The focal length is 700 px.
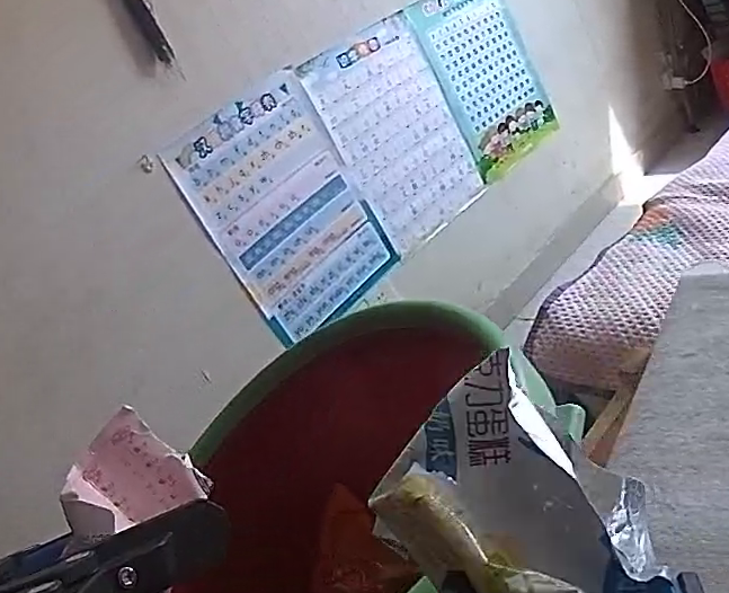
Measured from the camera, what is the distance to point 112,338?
1.390 m

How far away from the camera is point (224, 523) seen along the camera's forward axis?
0.183 metres

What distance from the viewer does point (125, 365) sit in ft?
4.615

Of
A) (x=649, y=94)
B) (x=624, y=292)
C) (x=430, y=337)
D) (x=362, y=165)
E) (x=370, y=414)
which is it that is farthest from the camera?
(x=649, y=94)

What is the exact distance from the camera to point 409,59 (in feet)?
5.956

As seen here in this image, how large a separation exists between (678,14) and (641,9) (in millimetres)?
186

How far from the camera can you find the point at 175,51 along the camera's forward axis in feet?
4.739

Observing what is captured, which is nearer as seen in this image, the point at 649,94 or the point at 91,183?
the point at 91,183

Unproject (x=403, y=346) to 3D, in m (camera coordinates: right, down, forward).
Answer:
(0.021, 0.026, 0.366)

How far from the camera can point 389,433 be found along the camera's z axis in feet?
1.297

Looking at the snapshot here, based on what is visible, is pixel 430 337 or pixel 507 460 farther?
pixel 430 337

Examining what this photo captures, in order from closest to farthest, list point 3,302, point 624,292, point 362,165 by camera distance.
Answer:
point 624,292 → point 3,302 → point 362,165

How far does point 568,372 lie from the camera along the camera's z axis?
3.038 feet

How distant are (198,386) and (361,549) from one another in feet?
3.811

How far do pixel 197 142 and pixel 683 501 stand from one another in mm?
1412

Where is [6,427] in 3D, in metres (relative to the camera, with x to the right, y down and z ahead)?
(-0.740, 0.216, 1.253)

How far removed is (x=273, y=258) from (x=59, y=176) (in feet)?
1.779

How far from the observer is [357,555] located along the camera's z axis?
1.318 ft

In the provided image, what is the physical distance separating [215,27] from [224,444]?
132.9 cm

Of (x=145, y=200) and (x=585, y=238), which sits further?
(x=585, y=238)

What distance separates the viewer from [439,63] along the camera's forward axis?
188.3 cm

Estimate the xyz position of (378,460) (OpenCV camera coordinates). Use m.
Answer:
(0.007, 0.097, 0.406)

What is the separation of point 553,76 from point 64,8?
60.22 inches
